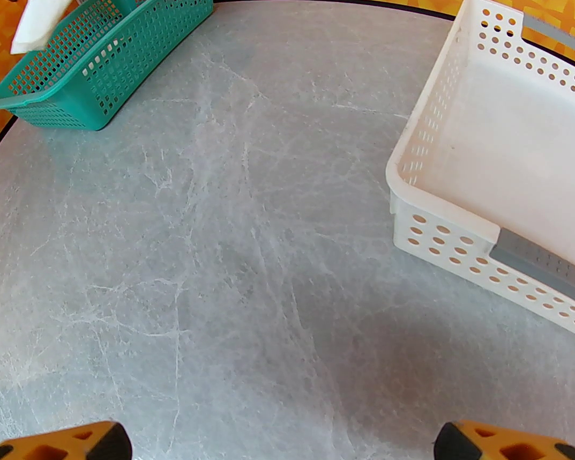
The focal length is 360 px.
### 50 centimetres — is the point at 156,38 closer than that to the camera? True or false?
true

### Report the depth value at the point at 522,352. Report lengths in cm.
approximately 18.9 centimetres

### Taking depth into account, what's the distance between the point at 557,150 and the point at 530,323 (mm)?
approximately 173 millimetres

